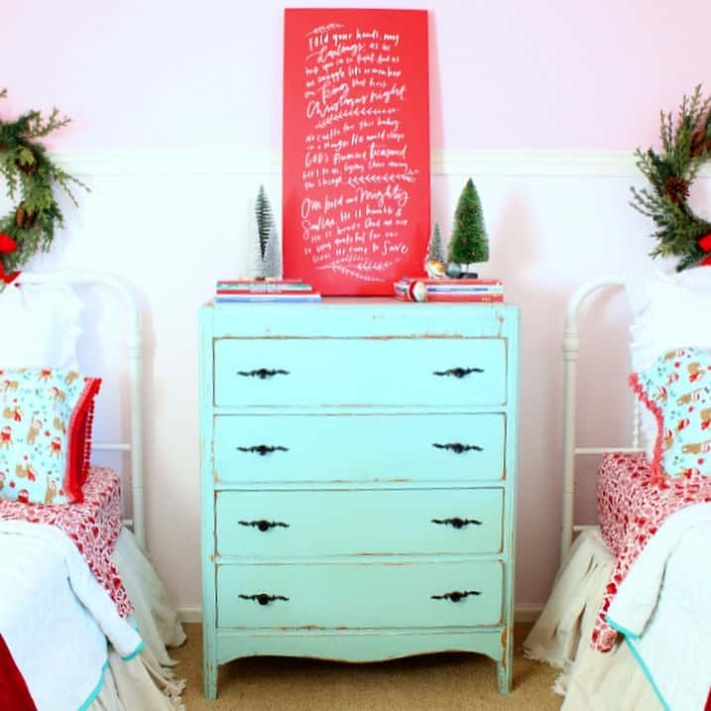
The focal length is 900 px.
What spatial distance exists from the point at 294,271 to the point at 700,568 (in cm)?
136

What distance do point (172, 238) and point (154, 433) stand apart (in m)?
0.58

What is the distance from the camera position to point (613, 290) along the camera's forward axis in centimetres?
266

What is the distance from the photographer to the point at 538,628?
2506 millimetres

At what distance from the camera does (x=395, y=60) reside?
2545mm

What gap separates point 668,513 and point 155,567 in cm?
152

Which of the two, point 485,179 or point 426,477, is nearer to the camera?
point 426,477

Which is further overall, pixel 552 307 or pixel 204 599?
pixel 552 307

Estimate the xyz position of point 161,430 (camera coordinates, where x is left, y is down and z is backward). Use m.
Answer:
(0.58, 0.22, -2.65)

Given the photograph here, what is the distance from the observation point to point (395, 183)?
2.57 metres

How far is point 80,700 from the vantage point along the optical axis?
5.75ft

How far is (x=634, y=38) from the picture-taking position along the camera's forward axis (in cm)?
258

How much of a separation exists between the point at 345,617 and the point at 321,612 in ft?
0.20

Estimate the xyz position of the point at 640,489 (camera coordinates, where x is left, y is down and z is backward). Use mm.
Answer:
(-687, 323, -2164)

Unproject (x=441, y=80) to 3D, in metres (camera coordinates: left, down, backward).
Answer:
(-0.25, -0.79, -2.57)

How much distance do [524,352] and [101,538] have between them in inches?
51.5

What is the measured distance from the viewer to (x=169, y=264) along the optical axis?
103 inches

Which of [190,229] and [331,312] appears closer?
[331,312]

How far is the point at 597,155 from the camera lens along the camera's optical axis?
8.52 feet

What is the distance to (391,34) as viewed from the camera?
2541mm

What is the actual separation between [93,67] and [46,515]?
1.28 metres
